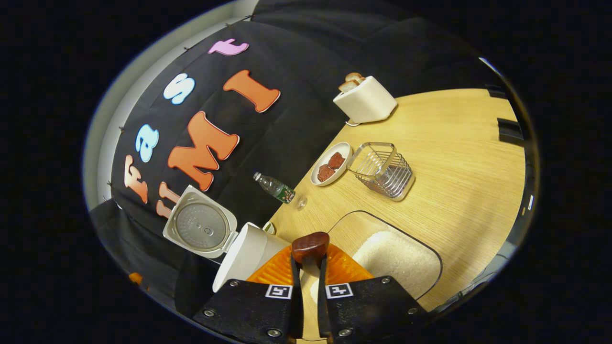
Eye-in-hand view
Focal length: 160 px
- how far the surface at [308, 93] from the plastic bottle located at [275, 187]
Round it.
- 56 cm.
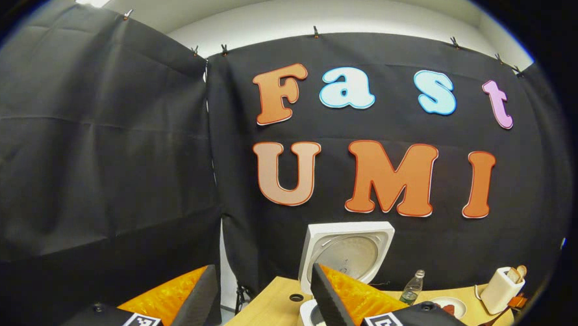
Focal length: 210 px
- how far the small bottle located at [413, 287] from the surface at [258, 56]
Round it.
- 128 cm.
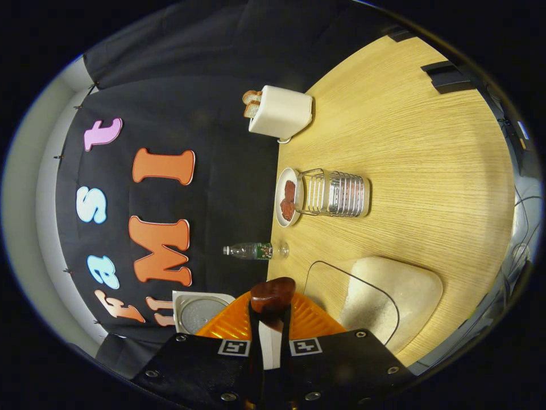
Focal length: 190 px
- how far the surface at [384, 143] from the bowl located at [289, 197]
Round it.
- 39 cm.
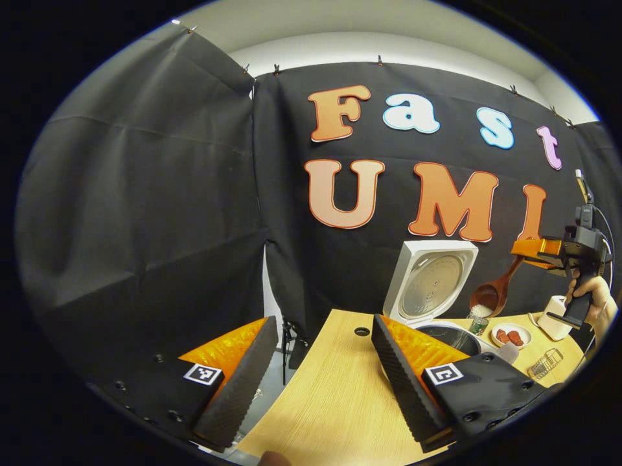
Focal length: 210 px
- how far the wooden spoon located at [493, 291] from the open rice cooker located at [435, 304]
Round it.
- 18 cm.
